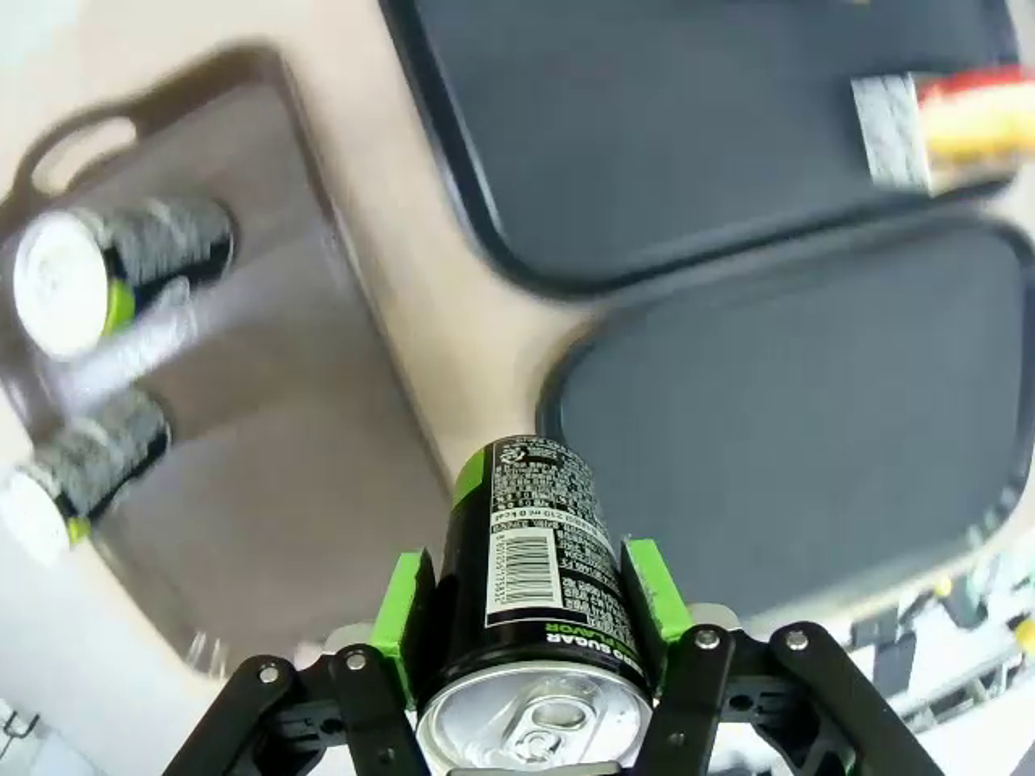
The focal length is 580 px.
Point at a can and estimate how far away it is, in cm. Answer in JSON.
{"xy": [537, 686], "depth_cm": 9.4}
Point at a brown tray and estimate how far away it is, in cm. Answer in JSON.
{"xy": [261, 540], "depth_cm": 35.4}
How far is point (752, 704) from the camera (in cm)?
9.1
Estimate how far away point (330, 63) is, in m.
0.23
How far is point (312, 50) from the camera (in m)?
0.23
